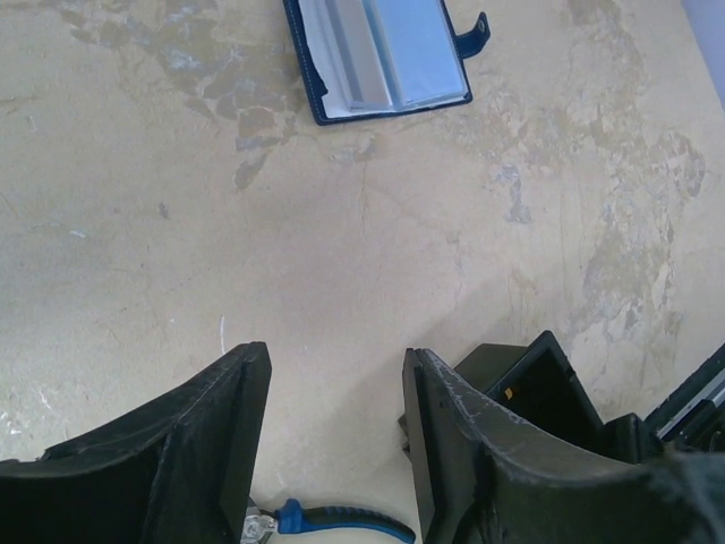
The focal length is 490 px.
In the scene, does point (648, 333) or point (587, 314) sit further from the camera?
point (648, 333)

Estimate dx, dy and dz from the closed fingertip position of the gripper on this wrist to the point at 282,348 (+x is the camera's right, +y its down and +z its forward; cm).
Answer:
(-5.0, 3.0, 20.6)

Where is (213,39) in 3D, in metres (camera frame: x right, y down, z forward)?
(-0.108, -0.169, 0.353)

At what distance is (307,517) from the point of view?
33.6cm

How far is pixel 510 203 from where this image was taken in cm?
44.6

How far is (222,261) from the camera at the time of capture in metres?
0.34

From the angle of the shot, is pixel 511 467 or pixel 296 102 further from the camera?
pixel 296 102

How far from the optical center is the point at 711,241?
55.6 cm

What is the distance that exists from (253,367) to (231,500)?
0.106ft

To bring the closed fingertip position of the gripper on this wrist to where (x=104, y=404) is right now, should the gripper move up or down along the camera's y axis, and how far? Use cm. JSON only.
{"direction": "down", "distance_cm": 5.9}

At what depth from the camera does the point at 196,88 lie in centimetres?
34.5

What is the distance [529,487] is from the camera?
0.05 meters

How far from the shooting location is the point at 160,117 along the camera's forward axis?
13.14 inches

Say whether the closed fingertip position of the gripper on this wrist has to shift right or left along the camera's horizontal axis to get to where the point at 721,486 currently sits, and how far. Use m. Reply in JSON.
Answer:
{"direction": "right", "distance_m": 0.032}

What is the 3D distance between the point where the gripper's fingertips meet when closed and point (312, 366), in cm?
21.9

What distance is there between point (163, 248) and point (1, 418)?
13.7 cm

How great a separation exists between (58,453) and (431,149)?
38.5 cm

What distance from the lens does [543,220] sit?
0.46 m

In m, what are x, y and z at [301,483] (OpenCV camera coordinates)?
(-0.044, 0.152, 0.351)

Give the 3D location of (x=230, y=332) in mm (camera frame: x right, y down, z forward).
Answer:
(-92, 42, 340)

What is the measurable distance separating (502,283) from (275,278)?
0.666 ft

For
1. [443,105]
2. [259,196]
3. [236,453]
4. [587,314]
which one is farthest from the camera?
[587,314]

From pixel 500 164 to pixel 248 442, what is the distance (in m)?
0.38

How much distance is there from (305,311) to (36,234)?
0.18 meters

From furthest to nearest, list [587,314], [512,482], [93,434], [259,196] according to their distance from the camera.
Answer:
[587,314]
[259,196]
[93,434]
[512,482]

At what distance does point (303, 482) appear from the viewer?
0.35 metres

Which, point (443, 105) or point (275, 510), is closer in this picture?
point (275, 510)
